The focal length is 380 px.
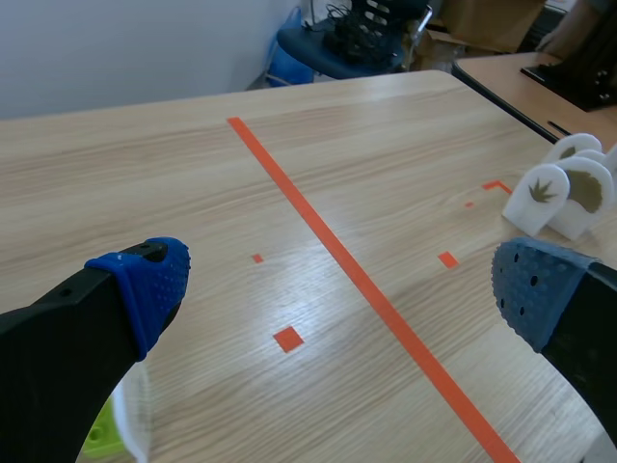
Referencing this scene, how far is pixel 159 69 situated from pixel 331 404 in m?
1.310

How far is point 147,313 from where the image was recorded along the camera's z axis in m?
0.095

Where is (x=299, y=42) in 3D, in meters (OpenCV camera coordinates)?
(-0.050, -0.789, 1.515)

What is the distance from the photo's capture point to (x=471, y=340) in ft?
1.179

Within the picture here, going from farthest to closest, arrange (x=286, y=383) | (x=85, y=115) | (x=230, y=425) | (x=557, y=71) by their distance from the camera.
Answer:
(x=557, y=71) → (x=85, y=115) → (x=286, y=383) → (x=230, y=425)

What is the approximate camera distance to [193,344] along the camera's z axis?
0.301m

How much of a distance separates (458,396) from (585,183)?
296 mm

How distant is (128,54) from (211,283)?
1.102 m

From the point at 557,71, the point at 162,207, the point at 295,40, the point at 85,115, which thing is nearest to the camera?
the point at 162,207

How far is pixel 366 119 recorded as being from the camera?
579 mm

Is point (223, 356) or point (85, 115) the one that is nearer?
point (223, 356)

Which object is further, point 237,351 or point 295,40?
point 295,40

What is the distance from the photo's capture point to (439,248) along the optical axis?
0.430 meters

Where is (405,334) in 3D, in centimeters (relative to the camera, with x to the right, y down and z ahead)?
(8.6, 8.8, 34.9)

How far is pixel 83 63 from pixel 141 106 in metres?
0.760

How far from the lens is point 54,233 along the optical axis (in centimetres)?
34.0

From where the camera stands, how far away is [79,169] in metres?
0.396

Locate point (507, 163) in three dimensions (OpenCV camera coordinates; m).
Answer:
(0.303, -0.117, 0.584)

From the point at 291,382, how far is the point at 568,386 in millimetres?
259

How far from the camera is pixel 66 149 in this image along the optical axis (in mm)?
411

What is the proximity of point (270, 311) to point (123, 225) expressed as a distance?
0.165 meters

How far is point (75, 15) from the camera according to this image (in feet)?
3.152
